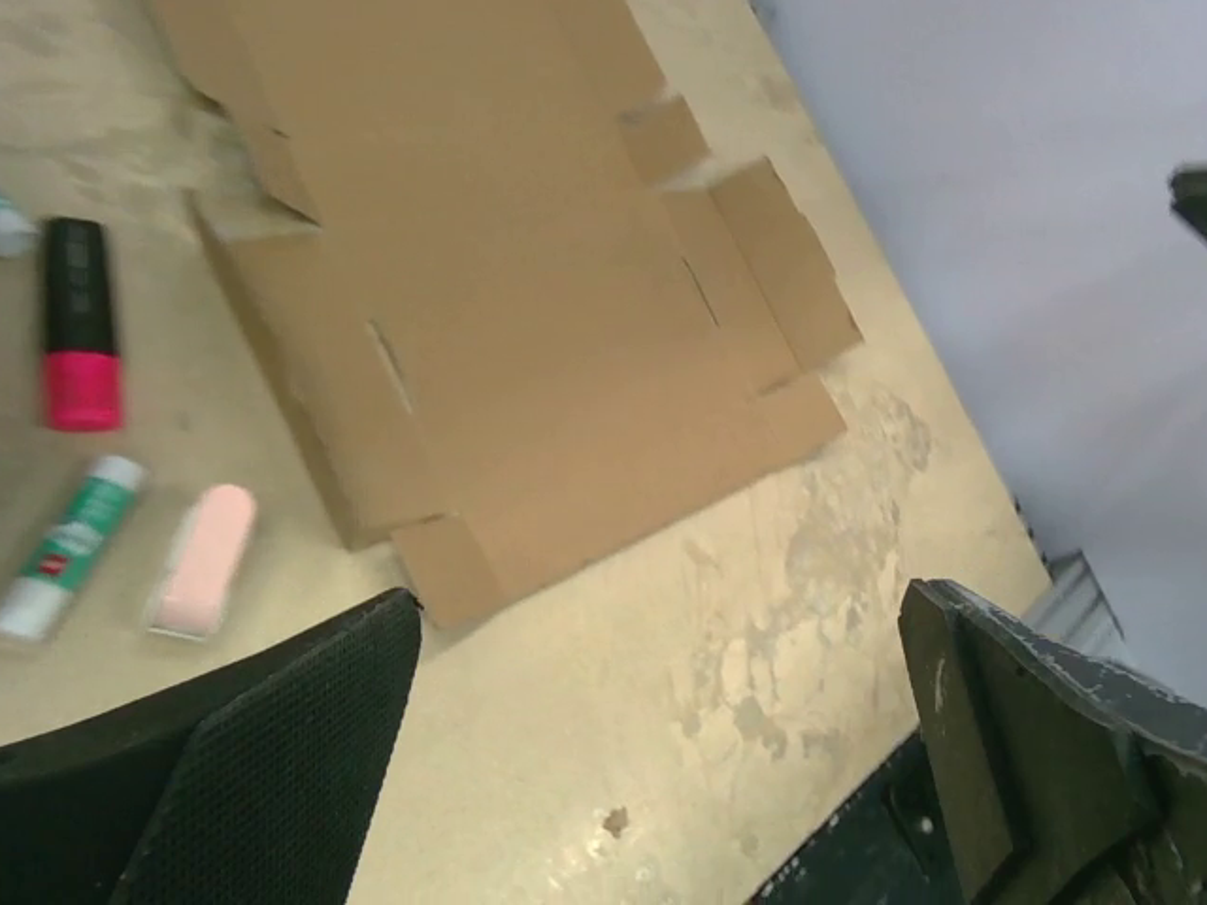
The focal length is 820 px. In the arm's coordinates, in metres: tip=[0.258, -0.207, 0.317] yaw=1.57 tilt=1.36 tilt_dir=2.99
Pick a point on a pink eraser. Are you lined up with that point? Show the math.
Pink eraser: at (212, 538)
Spot straight below the gripper: (314, 756)
Gap right in the image ~ -0.066 m
Gap up in the image ~ 0.081 m
Image right, in the arm's axes = (cos(yaw), sin(yaw)) = (cos(1.57), sin(1.57)) = (0.001, 1.000)
Image up, in the arm's axes = (-sin(yaw), cos(yaw)) = (-1.000, 0.001)
Move = gap right * image right + gap up * image up = -0.066 * (0.001, 1.000) + 0.081 * (-1.000, 0.001) = (-0.081, -0.066) m
Target = tip + move = (0.258, -0.207) + (-0.081, -0.066) = (0.177, -0.273) m
Length of the move = sqrt((-0.081)**2 + (-0.066)**2) = 0.104 m
Lined up (within 0.02 m)? 0.104 >= 0.02, so no
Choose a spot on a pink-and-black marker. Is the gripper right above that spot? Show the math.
Pink-and-black marker: at (78, 300)
Spot straight below the gripper: (314, 756)
Gap right in the image ~ -0.144 m
Gap up in the image ~ 0.184 m
Image right, in the arm's axes = (cos(yaw), sin(yaw)) = (cos(1.57), sin(1.57)) = (0.001, 1.000)
Image up, in the arm's axes = (-sin(yaw), cos(yaw)) = (-1.000, 0.001)
Move = gap right * image right + gap up * image up = -0.144 * (0.001, 1.000) + 0.184 * (-1.000, 0.001) = (-0.184, -0.144) m
Target = tip + move = (0.258, -0.207) + (-0.184, -0.144) = (0.074, -0.351) m
Length of the move = sqrt((-0.184)**2 + (-0.144)**2) = 0.234 m
Lined up (within 0.02 m)? 0.234 >= 0.02, so no
